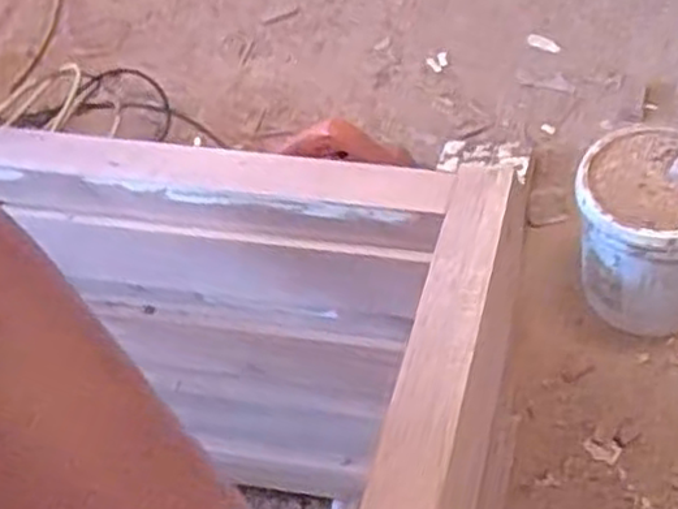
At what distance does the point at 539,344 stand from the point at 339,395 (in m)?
0.434

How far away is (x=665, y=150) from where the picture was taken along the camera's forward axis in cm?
99.3

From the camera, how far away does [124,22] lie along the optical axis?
1871 mm

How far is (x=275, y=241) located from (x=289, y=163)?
5.2cm

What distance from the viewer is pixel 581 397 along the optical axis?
101.7 centimetres

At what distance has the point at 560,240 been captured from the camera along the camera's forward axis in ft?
3.969

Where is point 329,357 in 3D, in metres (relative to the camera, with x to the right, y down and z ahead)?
(-0.005, 0.080, 0.703)

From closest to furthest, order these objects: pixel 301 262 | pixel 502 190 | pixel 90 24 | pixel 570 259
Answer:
pixel 502 190 → pixel 301 262 → pixel 570 259 → pixel 90 24

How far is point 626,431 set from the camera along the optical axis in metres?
0.974

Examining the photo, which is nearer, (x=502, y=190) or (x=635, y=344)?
(x=502, y=190)

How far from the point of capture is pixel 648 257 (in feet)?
3.075

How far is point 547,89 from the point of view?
1.444 metres

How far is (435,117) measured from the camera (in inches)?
57.04

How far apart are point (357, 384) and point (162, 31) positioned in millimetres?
1284

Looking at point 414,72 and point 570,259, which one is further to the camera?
point 414,72

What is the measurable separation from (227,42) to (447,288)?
4.220 feet

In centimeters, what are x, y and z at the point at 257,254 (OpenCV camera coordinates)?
(-5.3, 0.0, 61.1)

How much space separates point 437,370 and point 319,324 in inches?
8.34

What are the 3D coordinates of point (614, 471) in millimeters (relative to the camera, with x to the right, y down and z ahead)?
(305, 243, 951)

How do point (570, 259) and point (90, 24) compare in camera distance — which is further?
point (90, 24)

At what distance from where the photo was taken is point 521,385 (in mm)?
1061

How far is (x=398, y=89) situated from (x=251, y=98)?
0.830 ft

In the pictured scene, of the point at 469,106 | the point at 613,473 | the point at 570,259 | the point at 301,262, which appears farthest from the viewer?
the point at 469,106
